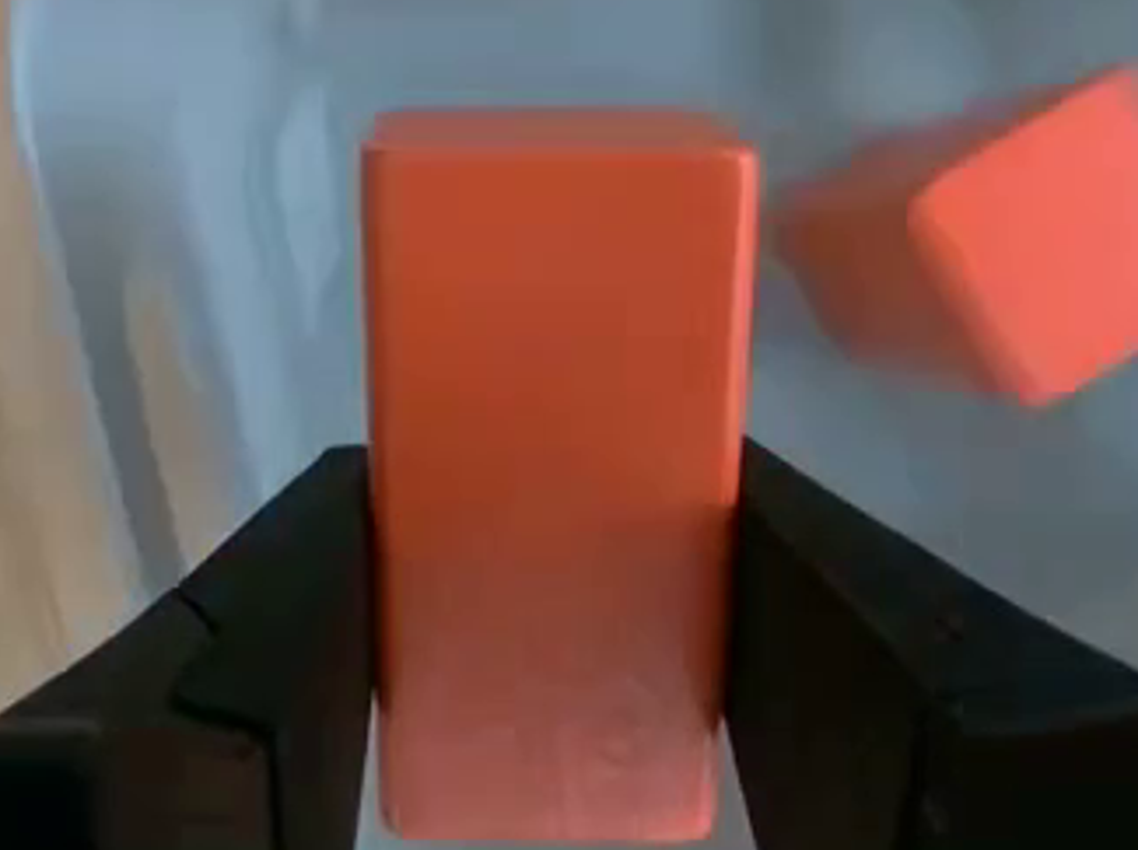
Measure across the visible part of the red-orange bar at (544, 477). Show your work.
Physical size ≈ 2.8 cm
Edge pixels: (372, 477), (737, 477)
Size in the image = 737 - 372 = 365 px
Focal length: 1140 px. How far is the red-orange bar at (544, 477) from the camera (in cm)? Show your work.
Depth = focal length × physical size / size in the image = 1140 × 2.8 / 365 = 8.7 cm
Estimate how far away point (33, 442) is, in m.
0.20
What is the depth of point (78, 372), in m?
0.20
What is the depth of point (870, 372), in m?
0.20
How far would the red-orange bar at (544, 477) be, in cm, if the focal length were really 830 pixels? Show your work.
Depth = focal length × physical size / size in the image = 830 × 2.8 / 365 = 6.4 cm
